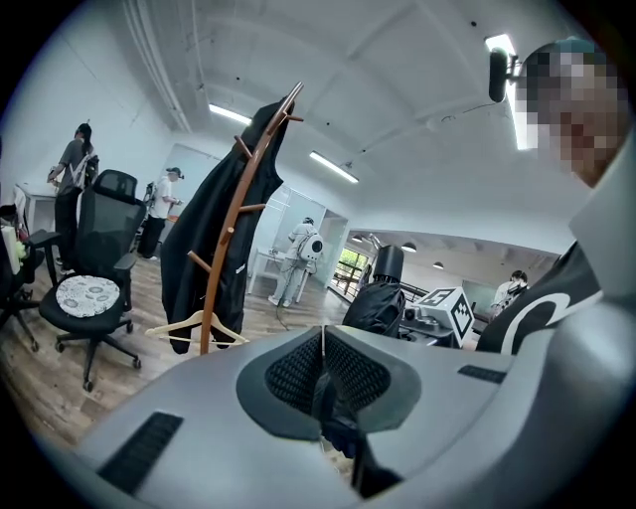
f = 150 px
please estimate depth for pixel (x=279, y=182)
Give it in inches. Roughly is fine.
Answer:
22 in
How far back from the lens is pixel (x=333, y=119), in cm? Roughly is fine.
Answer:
257 cm
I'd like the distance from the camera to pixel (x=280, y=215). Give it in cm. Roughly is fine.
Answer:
392 cm
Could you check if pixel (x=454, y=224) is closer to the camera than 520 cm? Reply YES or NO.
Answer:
YES
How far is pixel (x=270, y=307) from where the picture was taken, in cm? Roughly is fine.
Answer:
233 cm
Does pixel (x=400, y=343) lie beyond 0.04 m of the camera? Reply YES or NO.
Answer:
YES
